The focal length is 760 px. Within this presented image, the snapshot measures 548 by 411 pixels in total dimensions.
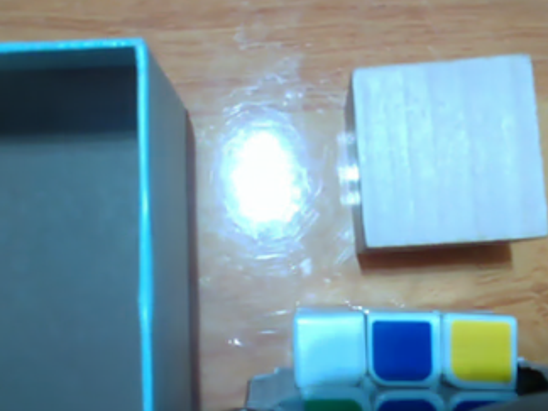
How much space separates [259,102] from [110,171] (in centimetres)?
5.6

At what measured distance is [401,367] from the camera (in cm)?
17.3

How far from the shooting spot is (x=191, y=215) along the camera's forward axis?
257 mm

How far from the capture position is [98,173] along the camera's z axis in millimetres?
257

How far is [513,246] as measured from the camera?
254mm

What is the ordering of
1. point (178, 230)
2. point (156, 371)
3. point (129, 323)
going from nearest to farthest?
point (156, 371), point (178, 230), point (129, 323)

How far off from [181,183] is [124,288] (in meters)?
0.044

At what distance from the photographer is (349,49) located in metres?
0.261

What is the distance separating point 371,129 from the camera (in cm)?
20.8

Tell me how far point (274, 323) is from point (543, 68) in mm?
124

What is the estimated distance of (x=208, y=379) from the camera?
0.826ft

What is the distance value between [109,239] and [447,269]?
0.370 ft

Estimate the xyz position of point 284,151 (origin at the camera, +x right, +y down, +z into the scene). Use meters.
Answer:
(0.004, -0.018, 0.259)

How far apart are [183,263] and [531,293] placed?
0.374 ft

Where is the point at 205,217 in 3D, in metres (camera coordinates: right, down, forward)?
(-0.023, 0.004, 0.257)

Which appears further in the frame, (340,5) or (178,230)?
(340,5)

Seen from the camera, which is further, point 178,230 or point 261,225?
point 261,225

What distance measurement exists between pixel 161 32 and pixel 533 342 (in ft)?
0.530

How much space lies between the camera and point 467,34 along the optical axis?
0.856 feet

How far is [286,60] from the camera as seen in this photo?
262mm

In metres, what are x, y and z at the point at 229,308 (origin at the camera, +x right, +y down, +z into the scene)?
(-0.015, 0.034, 0.254)

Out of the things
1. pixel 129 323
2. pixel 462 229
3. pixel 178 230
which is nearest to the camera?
pixel 462 229

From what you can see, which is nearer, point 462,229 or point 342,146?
point 462,229
